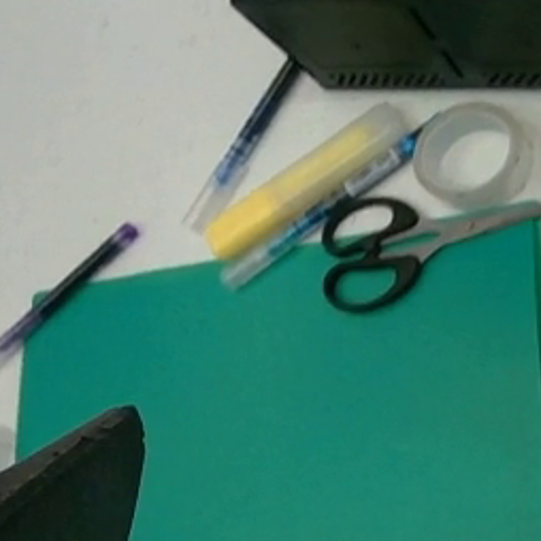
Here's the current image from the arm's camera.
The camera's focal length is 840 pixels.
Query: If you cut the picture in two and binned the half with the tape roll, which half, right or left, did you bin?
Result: Right
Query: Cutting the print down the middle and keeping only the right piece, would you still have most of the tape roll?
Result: Yes
